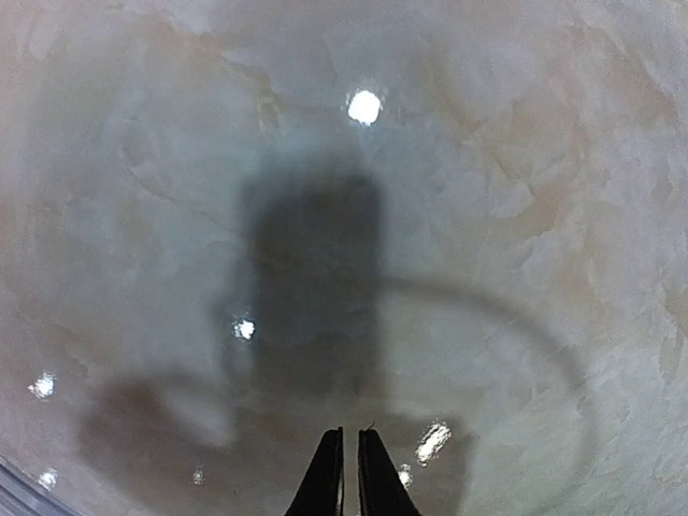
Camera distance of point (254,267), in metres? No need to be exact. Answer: Point (254,267) sits about 0.09 metres away.
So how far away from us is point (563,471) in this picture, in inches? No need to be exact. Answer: Approximately 5 inches.
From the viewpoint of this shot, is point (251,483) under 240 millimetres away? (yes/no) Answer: yes
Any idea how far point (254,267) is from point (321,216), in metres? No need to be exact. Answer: 0.02 metres or so.
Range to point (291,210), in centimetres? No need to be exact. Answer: Close to 9 centimetres.
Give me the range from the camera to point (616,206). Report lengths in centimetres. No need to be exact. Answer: Close to 9 centimetres.
